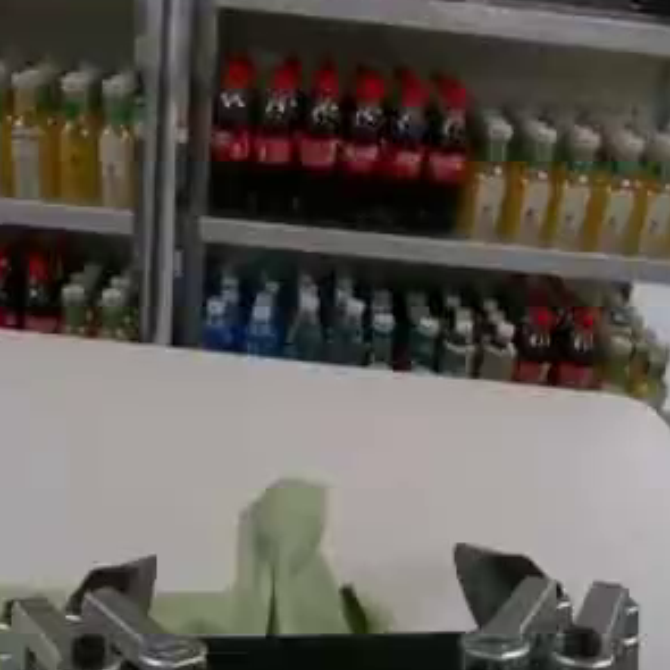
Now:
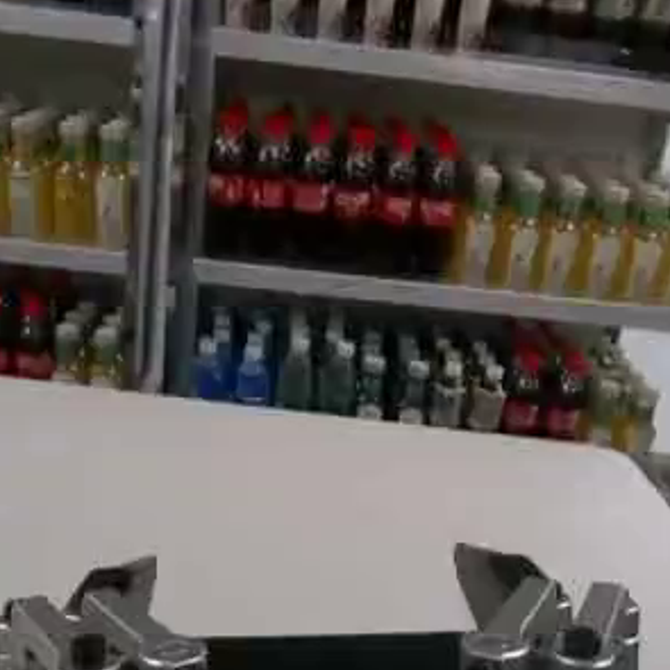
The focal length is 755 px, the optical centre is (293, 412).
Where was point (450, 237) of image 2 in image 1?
[460, 192]
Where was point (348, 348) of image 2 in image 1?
[357, 307]
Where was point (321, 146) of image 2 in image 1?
[328, 99]
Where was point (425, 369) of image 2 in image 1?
[435, 327]
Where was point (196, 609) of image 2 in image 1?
[214, 559]
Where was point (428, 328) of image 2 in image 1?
[438, 286]
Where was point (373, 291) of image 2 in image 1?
[382, 249]
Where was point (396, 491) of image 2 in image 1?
[412, 442]
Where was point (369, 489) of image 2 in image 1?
[384, 440]
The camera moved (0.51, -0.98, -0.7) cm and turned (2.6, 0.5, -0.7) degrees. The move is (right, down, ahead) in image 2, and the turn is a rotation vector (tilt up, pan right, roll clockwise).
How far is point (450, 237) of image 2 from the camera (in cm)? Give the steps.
Match in image 1: (460, 192)
Lens distortion: small
Corrected for the turn = (460, 192) rotated by (-2.6, -0.5, 0.7) degrees = (454, 231)
Shift in y = 231 − 237 = -6 px, too small to triangulate
Depth ≈ 130.4 cm
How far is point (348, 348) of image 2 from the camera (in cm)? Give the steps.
Match in image 1: (357, 307)
Lens distortion: small
Corrected for the turn = (357, 307) rotated by (-2.6, -0.5, 0.7) degrees = (351, 343)
Shift in y = 343 − 348 = -5 px, too small to triangulate
Depth ≈ 134.4 cm
